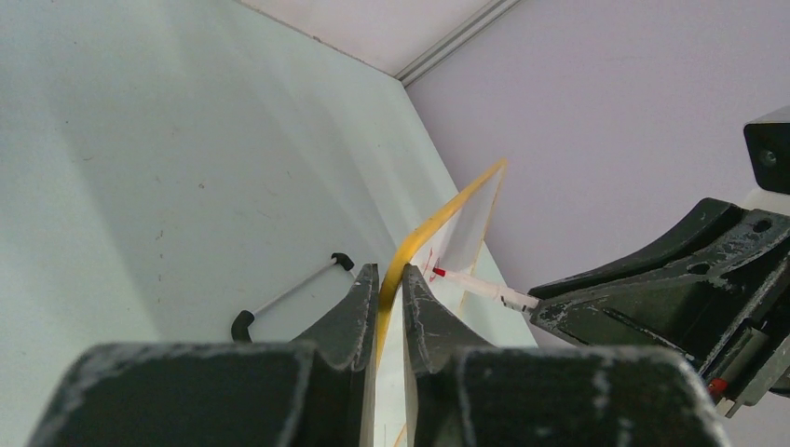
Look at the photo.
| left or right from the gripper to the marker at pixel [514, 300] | Right |
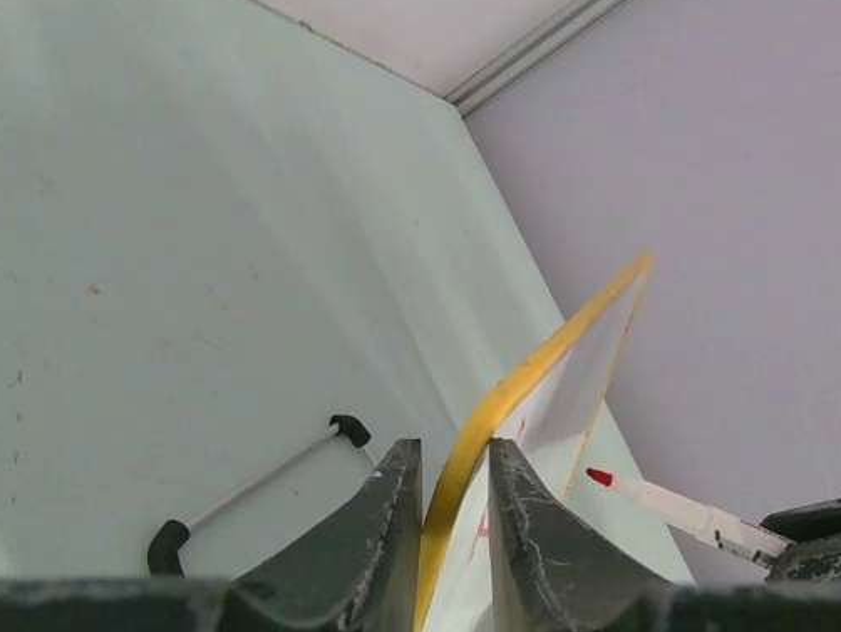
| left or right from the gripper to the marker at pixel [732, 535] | Right |
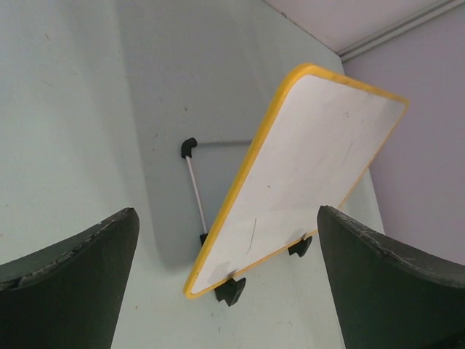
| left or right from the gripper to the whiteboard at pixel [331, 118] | Right |
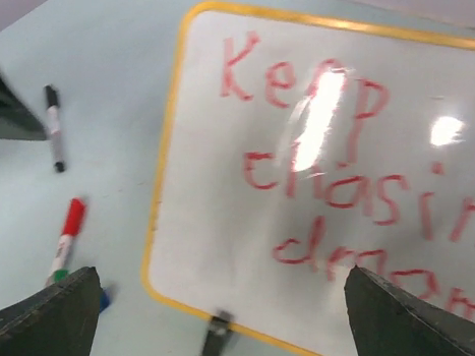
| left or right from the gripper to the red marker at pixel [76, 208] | Left |
